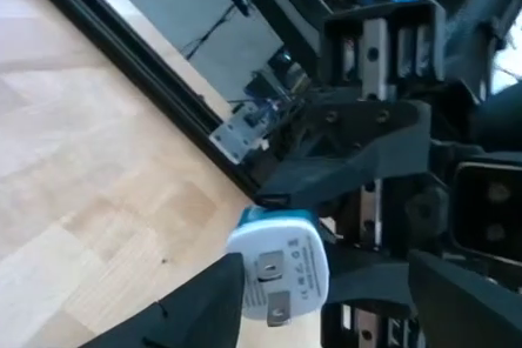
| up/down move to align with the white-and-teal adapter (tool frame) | Up 8 mm. |
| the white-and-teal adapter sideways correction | Left 14 mm. |
